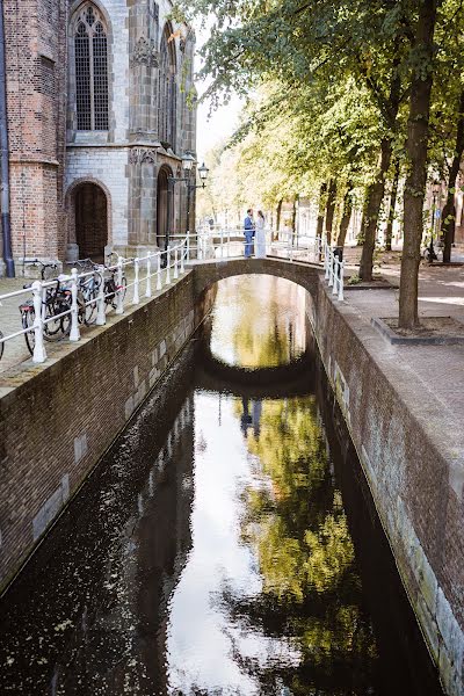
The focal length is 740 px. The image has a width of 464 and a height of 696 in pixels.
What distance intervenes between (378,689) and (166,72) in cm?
2593

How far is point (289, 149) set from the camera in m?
23.9

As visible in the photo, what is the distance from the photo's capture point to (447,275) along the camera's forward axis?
23.1 meters

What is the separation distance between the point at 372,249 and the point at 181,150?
13.6m

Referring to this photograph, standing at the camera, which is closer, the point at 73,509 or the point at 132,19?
the point at 73,509

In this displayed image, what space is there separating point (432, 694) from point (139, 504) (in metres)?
5.08

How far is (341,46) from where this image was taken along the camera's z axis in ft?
38.4

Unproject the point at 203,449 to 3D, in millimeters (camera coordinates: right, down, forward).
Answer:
(-505, 1803, 13062)

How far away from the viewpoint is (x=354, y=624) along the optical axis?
7.44 meters

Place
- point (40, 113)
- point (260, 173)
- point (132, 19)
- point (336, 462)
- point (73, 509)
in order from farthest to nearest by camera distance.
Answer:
point (260, 173)
point (132, 19)
point (40, 113)
point (336, 462)
point (73, 509)

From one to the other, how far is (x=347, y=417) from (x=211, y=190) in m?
57.9

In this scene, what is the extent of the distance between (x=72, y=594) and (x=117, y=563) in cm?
86

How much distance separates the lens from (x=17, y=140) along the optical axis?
19.4 meters

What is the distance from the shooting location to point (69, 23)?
80.3 ft

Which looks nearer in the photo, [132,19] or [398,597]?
[398,597]

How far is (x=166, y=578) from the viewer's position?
27.0 feet

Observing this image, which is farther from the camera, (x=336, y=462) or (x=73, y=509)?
(x=336, y=462)

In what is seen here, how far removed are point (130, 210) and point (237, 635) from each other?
65.6 ft

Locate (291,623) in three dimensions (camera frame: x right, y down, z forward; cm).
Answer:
(60, 277, 740)

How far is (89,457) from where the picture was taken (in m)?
10.8

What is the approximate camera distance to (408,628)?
7223 millimetres

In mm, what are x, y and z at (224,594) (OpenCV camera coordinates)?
(-82, 2669, 7961)

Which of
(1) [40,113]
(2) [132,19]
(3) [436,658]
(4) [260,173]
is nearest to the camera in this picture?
(3) [436,658]
